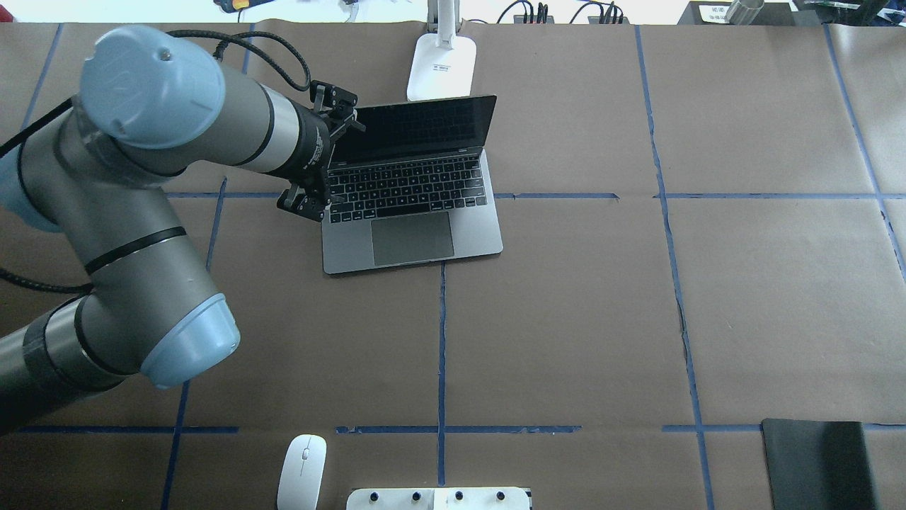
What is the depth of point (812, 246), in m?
0.86
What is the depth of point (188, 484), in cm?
72.8
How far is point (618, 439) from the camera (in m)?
0.76
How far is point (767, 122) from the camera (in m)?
0.96
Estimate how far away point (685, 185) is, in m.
0.91
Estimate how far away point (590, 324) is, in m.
0.82
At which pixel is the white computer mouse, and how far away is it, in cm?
(302, 475), 70.6 cm
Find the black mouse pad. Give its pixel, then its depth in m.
(812, 465), 0.745 m
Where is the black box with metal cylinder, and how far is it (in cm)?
(738, 13), 107.9 cm
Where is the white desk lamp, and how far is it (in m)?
(442, 64), 0.969 m
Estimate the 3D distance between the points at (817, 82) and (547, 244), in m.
0.66
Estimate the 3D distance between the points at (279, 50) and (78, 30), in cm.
95.1
